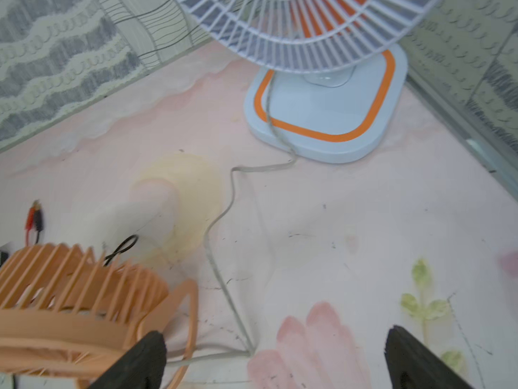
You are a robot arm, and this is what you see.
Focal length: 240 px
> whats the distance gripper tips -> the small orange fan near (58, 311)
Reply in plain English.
The small orange fan near (58, 311) is 15.9 centimetres away.
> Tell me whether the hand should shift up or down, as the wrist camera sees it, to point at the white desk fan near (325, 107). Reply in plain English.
I'd say up.
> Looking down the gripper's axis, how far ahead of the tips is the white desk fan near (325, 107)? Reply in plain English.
The white desk fan near (325, 107): 25.6 centimetres.
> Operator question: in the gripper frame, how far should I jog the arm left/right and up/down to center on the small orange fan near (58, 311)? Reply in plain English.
The in-plane displacement from the gripper axis to the small orange fan near (58, 311) amounts to 14.5 centimetres to the left and 4.3 centimetres down.
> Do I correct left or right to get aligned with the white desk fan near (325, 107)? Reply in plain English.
My answer: right.
